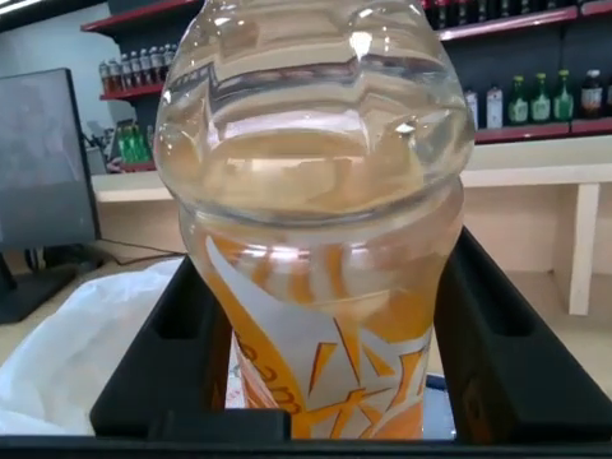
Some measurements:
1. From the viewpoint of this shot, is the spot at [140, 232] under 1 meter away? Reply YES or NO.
YES
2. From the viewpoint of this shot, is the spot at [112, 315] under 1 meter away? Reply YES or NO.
YES
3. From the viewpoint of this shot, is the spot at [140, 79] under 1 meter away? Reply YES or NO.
NO
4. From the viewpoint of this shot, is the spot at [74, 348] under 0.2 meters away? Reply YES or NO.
NO
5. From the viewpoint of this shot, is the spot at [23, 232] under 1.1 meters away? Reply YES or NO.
YES
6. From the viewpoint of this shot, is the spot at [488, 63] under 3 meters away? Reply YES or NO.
YES
